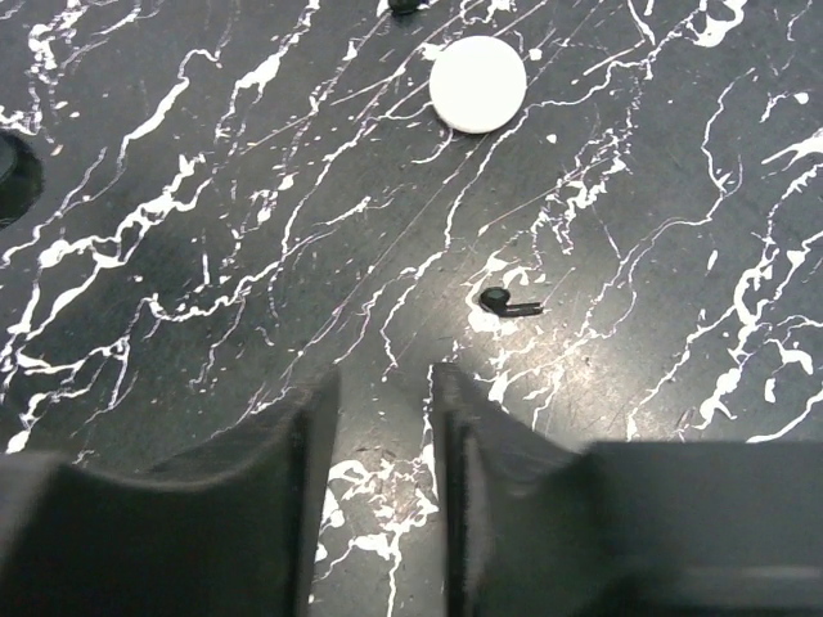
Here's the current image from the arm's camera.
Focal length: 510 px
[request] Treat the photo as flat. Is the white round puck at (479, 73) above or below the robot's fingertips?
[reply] Above.
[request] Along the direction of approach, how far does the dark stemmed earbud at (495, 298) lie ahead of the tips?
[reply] Roughly 8.9 cm.
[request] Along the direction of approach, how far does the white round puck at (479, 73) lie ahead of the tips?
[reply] Roughly 17.7 cm.
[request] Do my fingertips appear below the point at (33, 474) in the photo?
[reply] No.
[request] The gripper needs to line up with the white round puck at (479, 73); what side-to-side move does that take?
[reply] Right 4.5 cm.
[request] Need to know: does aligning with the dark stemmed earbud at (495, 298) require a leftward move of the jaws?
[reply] No.
